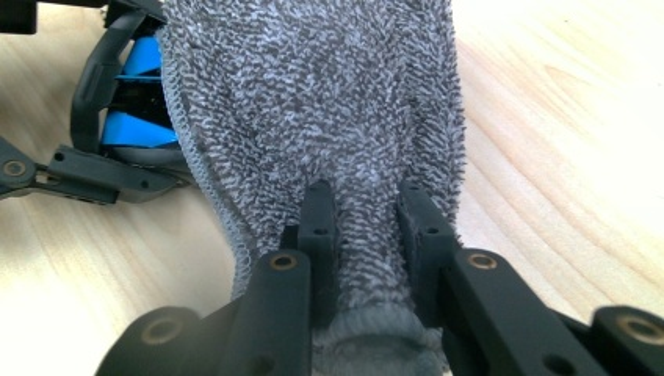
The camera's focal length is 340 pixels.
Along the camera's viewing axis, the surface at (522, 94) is 160 mm out.
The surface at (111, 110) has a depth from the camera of 132 mm.
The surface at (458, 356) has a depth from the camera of 66 mm.
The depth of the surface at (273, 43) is 101 mm.
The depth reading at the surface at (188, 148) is 95 mm.
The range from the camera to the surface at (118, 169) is 124 mm.
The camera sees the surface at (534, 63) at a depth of 165 mm.
